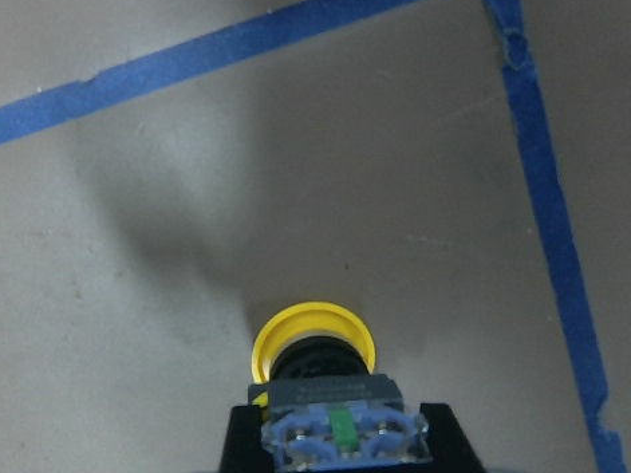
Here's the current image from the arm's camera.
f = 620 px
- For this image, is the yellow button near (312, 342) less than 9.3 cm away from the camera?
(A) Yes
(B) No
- (B)
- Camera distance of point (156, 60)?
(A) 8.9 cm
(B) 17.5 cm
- (B)
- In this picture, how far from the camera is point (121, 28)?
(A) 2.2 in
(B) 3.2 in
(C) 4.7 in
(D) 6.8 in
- (D)
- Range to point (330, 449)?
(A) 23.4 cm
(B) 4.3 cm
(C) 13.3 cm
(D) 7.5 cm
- (C)
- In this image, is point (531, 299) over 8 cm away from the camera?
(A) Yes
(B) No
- (A)
